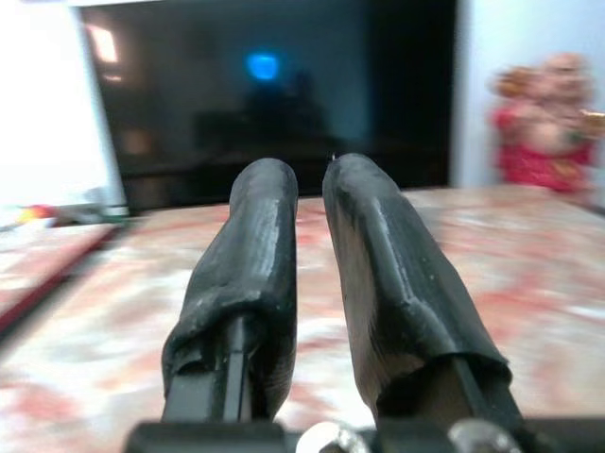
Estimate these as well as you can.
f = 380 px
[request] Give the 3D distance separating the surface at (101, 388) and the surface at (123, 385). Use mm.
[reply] 20mm
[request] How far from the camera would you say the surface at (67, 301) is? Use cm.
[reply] 53.5cm
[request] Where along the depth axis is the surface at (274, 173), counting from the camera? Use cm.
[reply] 8.7cm
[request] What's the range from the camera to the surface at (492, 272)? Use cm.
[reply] 48.9cm
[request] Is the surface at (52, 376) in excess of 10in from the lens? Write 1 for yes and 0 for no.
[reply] 1
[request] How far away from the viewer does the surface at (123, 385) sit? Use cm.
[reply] 34.9cm
